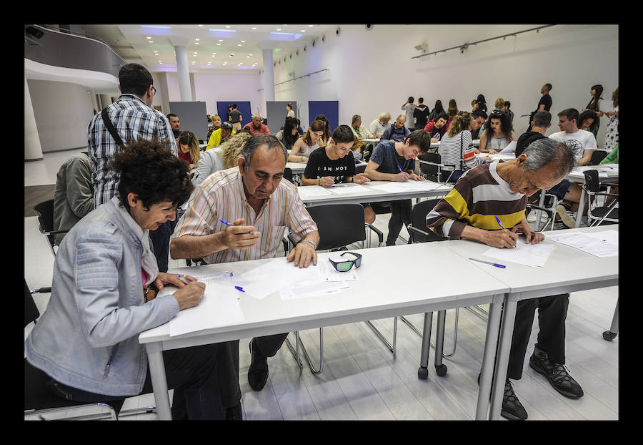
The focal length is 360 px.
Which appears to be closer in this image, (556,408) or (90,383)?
(90,383)

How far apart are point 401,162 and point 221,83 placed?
23063 millimetres

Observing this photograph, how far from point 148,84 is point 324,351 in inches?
81.3

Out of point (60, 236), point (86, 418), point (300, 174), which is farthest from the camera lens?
point (300, 174)

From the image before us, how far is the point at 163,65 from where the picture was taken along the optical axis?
2138cm

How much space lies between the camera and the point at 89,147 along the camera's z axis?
2230 millimetres

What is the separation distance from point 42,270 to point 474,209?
3.90 m

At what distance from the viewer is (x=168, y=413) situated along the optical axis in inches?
50.3

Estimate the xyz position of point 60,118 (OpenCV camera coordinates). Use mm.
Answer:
(-9676, -3852, 13477)

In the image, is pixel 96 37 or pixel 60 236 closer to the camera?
pixel 60 236

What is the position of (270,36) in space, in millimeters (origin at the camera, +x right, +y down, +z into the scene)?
(-1960, -7140, 13953)

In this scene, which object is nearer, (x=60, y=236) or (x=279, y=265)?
(x=279, y=265)

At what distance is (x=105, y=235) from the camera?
3.74 feet

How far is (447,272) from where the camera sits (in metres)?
1.61

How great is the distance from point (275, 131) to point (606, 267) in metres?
12.5

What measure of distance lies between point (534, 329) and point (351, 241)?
1.41 metres

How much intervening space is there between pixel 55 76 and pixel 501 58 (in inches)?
478

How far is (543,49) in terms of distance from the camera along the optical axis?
22.4 ft

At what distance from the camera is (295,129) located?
19.8 feet

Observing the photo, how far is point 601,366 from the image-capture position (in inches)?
84.3

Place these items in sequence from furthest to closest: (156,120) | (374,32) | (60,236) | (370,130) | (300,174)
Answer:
(374,32), (370,130), (300,174), (60,236), (156,120)

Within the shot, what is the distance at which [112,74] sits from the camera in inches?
551

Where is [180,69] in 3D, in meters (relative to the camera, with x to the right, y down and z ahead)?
(-5.46, -5.90, 14.06)
